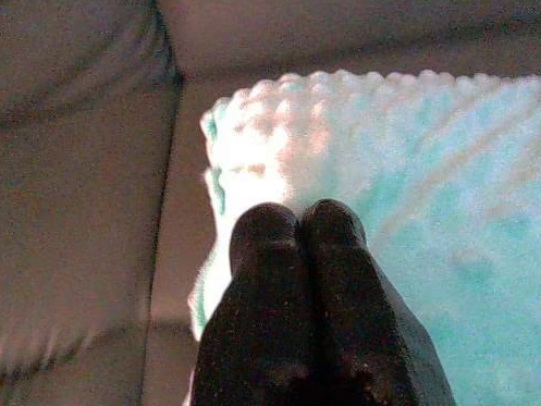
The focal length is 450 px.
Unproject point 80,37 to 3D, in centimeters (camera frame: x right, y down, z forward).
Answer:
(-20.6, -17.9, 47.5)

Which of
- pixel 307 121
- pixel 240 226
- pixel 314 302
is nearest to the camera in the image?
pixel 314 302

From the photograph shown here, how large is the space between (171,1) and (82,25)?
99 mm

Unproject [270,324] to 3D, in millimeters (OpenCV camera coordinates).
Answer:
(0, 17, 61)

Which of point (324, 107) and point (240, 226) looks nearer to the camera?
point (240, 226)

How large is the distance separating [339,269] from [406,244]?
51 mm

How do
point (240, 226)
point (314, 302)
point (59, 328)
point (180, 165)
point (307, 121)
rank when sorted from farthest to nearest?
point (180, 165) → point (59, 328) → point (307, 121) → point (240, 226) → point (314, 302)

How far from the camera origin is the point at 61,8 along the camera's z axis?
0.461 m

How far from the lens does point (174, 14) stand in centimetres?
47.7

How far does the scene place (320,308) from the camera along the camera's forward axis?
0.218 feet

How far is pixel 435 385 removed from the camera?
5.9cm

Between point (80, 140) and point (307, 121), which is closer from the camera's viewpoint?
point (307, 121)

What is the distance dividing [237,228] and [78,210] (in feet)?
1.335

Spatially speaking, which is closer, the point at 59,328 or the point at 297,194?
the point at 297,194

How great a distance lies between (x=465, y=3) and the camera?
0.430 meters

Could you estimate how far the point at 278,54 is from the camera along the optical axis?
1.552 ft

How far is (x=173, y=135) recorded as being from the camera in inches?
19.46

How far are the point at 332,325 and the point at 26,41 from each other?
521 millimetres

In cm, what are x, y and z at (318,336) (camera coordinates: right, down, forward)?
(0.7, 1.9, 6.3)

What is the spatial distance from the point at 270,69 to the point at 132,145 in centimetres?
17.4

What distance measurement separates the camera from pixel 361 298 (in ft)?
0.212

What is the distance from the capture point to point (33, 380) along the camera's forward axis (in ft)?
1.233

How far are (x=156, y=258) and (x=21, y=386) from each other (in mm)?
153
